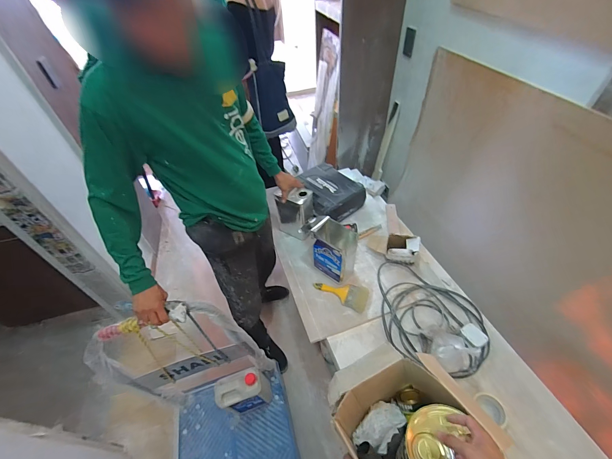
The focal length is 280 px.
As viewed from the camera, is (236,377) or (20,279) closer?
(236,377)

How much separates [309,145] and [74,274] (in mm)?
1599

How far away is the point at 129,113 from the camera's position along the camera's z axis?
2.094 feet

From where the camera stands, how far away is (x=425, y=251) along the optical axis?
1.26 meters

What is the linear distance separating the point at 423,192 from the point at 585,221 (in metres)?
0.67

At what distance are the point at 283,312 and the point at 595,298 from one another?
130.5 centimetres

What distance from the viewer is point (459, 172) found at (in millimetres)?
1218

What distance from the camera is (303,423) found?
1.33m

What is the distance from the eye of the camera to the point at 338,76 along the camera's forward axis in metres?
1.44

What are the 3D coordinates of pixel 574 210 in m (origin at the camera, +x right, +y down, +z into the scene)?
(0.830, -0.060, 0.866)

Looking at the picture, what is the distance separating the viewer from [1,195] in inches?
39.71

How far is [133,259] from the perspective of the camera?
31.16 inches

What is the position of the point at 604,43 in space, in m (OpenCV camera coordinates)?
(0.694, -0.432, 0.651)

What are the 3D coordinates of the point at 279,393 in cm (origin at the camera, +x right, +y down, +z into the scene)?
(-11.6, 72.8, 125.1)

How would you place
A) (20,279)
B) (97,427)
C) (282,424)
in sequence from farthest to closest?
(20,279)
(97,427)
(282,424)

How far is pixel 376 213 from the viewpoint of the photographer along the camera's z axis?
1.45 meters

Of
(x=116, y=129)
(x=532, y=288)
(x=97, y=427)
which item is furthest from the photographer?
(x=97, y=427)

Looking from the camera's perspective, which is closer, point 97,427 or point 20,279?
point 97,427

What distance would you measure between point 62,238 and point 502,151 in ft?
5.91

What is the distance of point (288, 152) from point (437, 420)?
2.45m

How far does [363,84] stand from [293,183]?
707 mm

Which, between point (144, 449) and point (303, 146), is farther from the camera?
point (303, 146)

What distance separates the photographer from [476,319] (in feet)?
3.54
